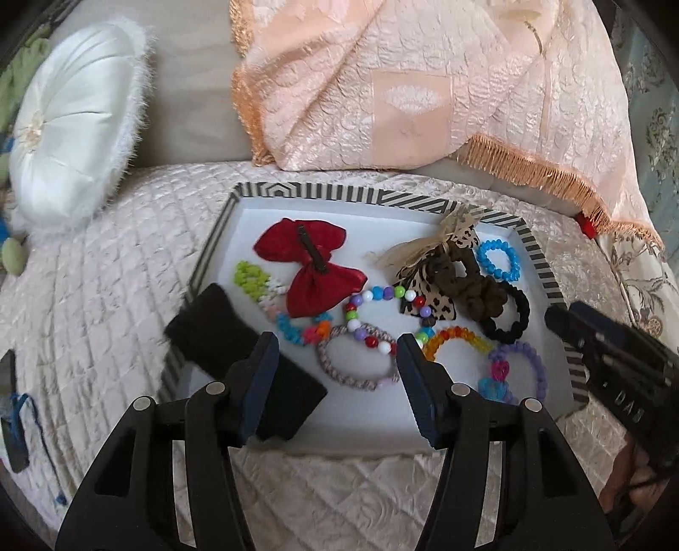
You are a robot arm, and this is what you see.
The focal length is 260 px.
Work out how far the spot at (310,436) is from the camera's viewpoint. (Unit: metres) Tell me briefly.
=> Maybe 0.148 meters.
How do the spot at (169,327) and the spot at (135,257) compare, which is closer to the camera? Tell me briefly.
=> Pretty sure it's the spot at (169,327).
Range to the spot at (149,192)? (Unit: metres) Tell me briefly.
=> 0.299 meters.
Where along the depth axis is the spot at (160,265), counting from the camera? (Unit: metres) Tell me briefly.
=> Roughly 0.225 meters.
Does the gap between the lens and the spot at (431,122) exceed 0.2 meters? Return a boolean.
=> true
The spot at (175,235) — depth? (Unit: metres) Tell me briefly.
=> 0.250 meters or so.
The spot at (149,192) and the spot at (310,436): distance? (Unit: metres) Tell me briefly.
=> Approximately 0.377 meters.
